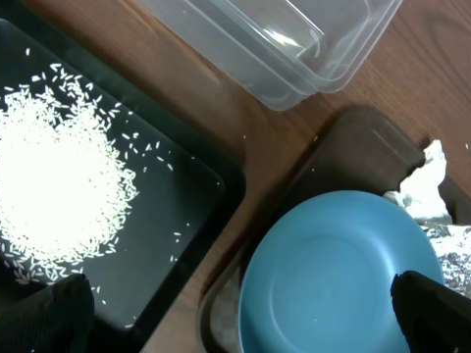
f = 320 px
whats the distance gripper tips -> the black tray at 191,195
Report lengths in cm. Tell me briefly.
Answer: It measures 20.1 centimetres.
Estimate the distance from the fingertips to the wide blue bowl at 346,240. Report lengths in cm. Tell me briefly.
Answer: Approximately 25.5 centimetres.
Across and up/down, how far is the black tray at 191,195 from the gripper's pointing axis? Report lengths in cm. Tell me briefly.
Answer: Go 4.4 centimetres left and 7.1 centimetres down.
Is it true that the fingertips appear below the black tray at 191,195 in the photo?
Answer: Yes.
